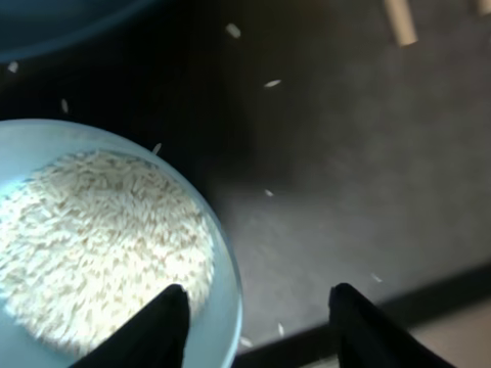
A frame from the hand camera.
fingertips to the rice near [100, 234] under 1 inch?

No.

